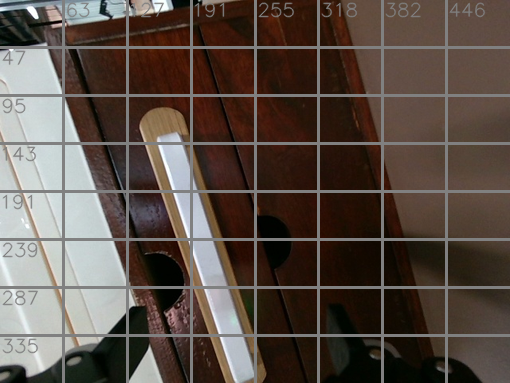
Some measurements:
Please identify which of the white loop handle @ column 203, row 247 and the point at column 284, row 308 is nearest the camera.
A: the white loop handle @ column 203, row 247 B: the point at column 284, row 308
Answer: A
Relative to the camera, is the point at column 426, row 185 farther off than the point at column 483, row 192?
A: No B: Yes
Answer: B
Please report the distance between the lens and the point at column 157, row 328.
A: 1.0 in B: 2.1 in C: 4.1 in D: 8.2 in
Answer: D
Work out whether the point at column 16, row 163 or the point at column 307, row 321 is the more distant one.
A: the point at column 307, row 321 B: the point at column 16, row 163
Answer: A
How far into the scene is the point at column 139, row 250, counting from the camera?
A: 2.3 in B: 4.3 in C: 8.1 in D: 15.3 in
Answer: C
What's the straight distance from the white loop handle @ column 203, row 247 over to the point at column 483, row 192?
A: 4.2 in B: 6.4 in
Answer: B
